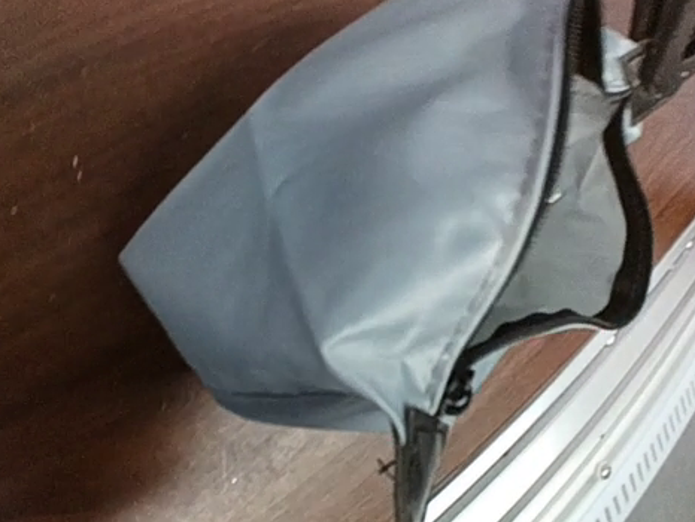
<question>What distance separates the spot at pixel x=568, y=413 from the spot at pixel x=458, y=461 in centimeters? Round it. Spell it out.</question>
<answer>Eight centimetres</answer>
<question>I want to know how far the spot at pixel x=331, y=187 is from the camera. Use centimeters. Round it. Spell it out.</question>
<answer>Ten centimetres</answer>
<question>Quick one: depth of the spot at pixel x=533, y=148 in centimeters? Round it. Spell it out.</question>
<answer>Nine centimetres</answer>
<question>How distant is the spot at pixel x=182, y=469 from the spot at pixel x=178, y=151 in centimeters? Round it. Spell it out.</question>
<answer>Twelve centimetres</answer>
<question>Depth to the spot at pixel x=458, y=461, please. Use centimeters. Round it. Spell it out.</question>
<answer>Twenty-two centimetres</answer>
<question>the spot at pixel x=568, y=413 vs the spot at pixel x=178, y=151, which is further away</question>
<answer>The spot at pixel x=568, y=413</answer>
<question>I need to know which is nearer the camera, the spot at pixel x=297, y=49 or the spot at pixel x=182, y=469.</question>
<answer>The spot at pixel x=182, y=469</answer>
